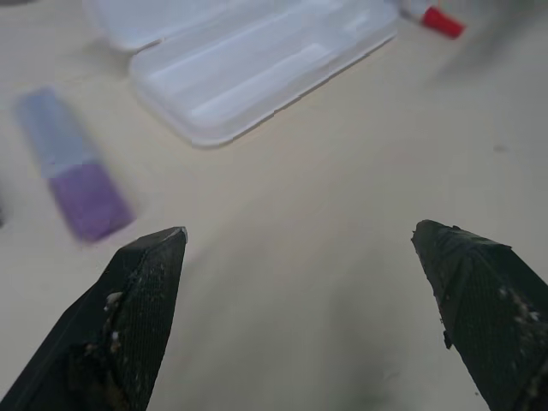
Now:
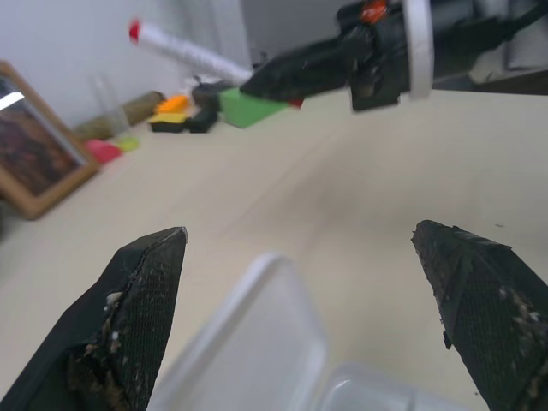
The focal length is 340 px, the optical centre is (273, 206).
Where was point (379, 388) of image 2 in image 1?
[454, 95]
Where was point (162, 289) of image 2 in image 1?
on the gripper
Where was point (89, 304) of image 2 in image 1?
on the gripper
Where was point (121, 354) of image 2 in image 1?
on the gripper
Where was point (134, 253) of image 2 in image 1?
on the gripper
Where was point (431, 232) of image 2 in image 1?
on the gripper
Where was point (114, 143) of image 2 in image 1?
out of view
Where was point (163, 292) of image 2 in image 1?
on the gripper
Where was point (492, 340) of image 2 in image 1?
on the gripper
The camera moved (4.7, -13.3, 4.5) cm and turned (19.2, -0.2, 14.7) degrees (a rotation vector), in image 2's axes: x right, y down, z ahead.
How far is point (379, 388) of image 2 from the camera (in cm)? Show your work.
Same point in image 1: (454, 95)
Lens distortion: small
Without the rotation = (454, 95) rotated by (-19.2, 0.2, -14.7) degrees = (425, 172)
Parallax in y = 172 - 388 = -216 px
Pixels from centre = 172 - 206 = -34 px
Depth = (focal length * move down - pixels from centre * move ahead) / parallax = (340 * (-13.3) - (-34) * 4.5) / (-216) = (-4522 - (-153)) / (-216) = -4369 / (-216) = 20.2 cm
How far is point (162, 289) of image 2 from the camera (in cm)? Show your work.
Same point in image 1: it moves with the camera, so can't triangulate
Depth ≈ 8.1 cm
